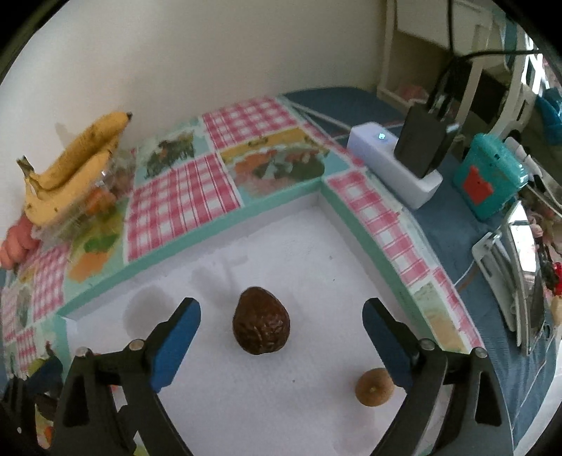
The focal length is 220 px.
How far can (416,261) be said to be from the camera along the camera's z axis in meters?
0.159

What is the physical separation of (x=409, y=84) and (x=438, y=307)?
17.97 inches

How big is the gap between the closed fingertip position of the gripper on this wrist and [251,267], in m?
0.043

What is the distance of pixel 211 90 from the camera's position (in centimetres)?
27.9

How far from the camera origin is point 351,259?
0.524 feet

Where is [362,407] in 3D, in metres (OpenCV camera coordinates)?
(0.057, 0.114, 0.107)

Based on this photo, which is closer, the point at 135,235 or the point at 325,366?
the point at 325,366

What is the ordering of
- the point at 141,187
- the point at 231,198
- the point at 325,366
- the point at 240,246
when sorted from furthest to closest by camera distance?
the point at 141,187
the point at 231,198
the point at 240,246
the point at 325,366

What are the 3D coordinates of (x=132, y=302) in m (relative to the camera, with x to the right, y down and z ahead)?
(-0.128, 0.053, 0.150)

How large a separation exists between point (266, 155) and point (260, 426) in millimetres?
256

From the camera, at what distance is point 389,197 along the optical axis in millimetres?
186

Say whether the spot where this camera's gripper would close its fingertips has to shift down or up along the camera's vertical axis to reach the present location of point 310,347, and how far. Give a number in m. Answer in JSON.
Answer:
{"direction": "down", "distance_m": 0.035}

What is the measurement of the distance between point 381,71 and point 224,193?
0.472 meters

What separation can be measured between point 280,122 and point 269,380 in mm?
301

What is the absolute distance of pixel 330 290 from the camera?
149 mm

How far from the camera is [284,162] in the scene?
21.7 cm

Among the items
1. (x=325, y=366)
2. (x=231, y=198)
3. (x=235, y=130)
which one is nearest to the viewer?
(x=325, y=366)

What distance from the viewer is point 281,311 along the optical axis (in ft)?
0.398

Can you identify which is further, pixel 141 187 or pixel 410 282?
pixel 141 187

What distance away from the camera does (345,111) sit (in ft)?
0.949

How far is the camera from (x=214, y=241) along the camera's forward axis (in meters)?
0.162

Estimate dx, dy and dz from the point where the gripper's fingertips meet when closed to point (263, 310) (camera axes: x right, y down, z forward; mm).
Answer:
(-10, 3, -10)

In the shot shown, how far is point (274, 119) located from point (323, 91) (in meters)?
0.151

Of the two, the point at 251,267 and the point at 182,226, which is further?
the point at 182,226

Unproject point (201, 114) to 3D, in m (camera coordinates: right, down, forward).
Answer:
(-0.134, -0.215, 0.303)

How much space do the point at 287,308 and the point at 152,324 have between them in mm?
109

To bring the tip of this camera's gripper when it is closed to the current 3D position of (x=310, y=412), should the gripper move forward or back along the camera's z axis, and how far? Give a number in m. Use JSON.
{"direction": "back", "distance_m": 0.020}
